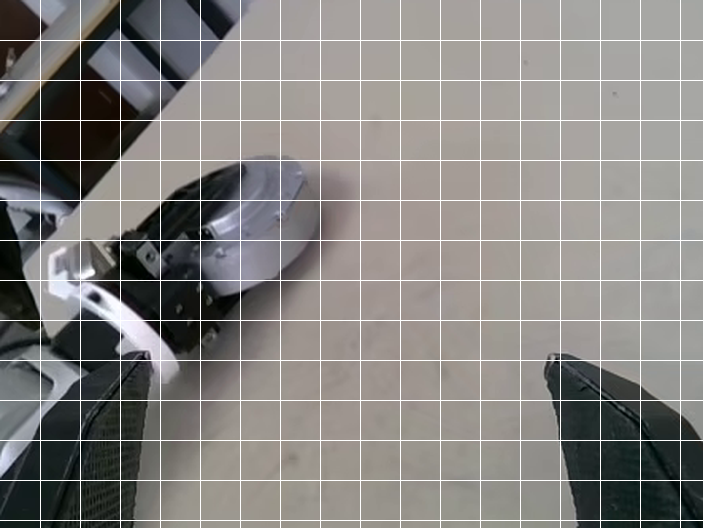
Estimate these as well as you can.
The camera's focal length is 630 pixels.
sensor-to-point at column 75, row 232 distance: 0.585 metres
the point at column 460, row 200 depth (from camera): 0.278 metres
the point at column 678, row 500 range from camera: 0.073 metres
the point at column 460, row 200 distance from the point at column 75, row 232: 0.438 metres
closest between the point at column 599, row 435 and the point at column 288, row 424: the point at column 599, row 435
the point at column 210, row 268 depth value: 0.301 metres
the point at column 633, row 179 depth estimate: 0.230 metres
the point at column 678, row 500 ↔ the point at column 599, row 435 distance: 0.019 metres
